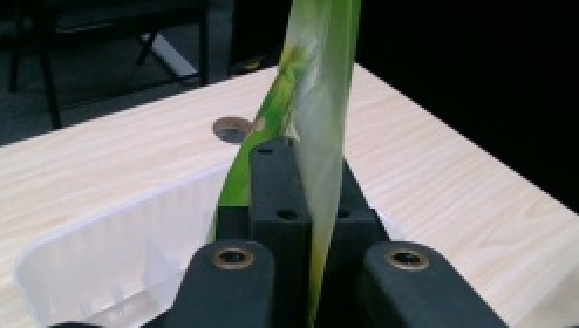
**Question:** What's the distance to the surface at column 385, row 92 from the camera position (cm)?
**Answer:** 67.9 cm

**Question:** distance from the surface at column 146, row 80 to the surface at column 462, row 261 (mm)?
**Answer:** 1373 mm

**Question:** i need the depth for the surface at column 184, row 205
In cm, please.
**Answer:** 36.6 cm

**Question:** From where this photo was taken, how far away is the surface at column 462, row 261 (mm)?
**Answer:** 481 mm

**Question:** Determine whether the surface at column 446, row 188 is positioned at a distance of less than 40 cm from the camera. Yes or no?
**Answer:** no

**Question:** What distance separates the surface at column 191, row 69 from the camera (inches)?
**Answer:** 66.6 in

